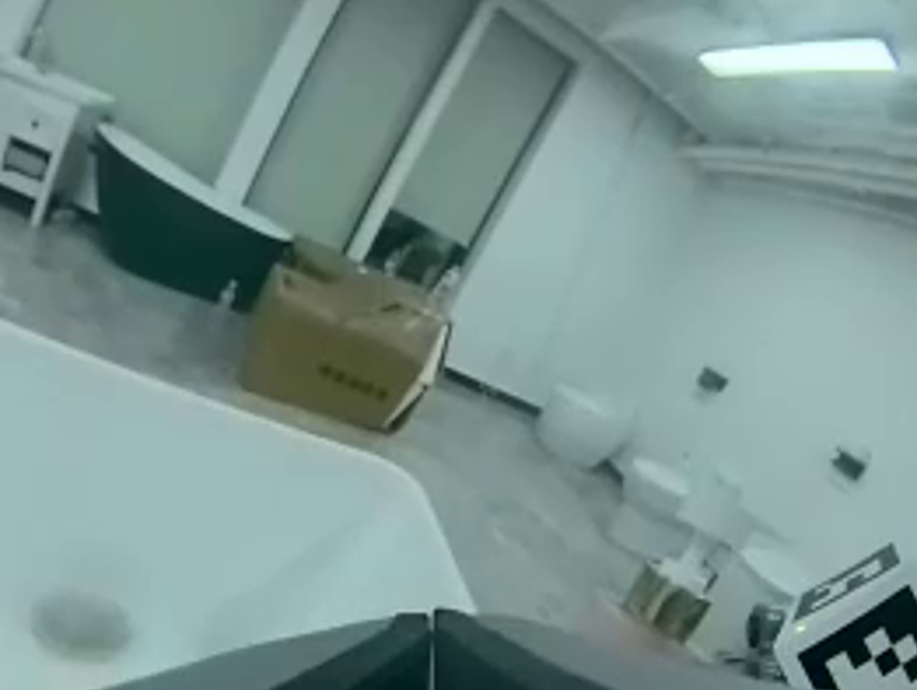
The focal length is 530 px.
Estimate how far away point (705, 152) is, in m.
3.754
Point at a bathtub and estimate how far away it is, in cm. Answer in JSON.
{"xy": [1, 520], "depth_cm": 79.3}
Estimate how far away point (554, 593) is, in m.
2.038
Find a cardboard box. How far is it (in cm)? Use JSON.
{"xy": [344, 345], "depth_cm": 234.7}
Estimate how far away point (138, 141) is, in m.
3.251
